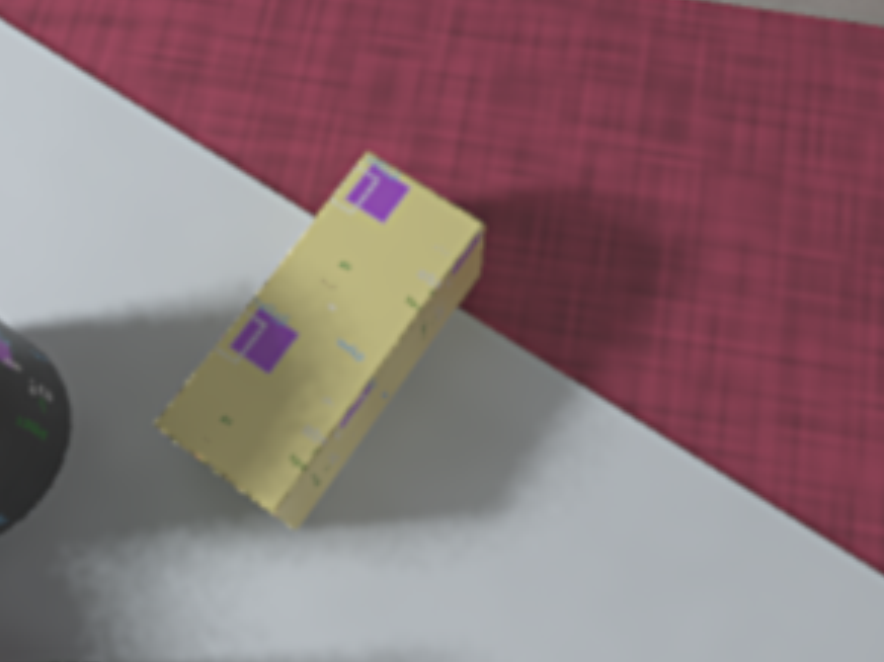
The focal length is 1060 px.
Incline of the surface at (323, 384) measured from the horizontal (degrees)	0
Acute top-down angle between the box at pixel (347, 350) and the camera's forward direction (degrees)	35
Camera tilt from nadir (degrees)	17
